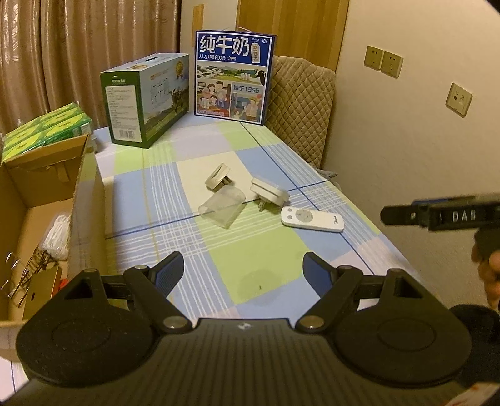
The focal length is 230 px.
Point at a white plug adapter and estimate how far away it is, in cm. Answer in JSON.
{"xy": [268, 193], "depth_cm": 38.6}
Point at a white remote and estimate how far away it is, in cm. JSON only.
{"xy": [312, 220], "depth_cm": 38.7}
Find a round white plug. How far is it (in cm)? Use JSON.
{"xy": [217, 176], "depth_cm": 42.1}
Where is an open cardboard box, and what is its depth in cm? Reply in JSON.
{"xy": [47, 200], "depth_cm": 35.3}
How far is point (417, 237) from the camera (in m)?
0.717
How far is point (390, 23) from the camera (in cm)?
54.6
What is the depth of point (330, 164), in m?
1.077
